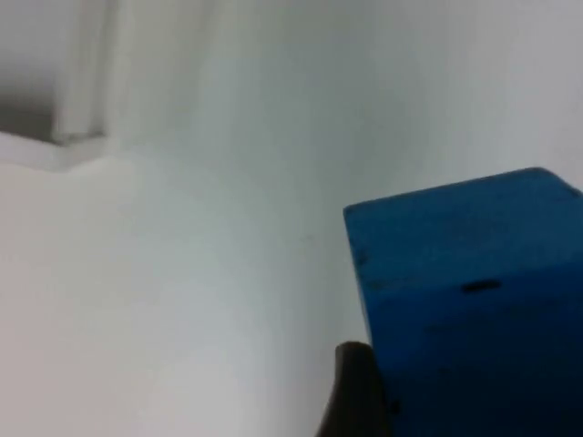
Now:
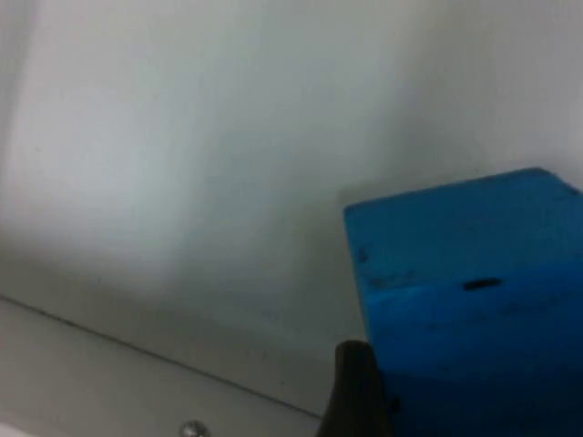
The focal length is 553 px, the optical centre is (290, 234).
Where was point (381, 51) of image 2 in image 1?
out of view
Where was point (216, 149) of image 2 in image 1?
out of view
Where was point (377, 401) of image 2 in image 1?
on the gripper
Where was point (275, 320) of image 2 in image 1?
out of view
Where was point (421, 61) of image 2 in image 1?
out of view
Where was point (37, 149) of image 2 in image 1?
out of view
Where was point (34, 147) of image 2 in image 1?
out of view
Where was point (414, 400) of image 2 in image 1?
on the gripper
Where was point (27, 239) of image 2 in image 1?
out of view
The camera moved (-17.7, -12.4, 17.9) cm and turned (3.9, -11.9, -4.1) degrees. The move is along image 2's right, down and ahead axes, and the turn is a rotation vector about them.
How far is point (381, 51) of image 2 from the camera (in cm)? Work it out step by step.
Same point in image 1: out of view, so can't triangulate
Estimated depth: about 16.2 cm
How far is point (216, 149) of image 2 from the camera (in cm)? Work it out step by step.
Same point in image 1: out of view, so can't triangulate
Estimated depth: about 16.8 cm
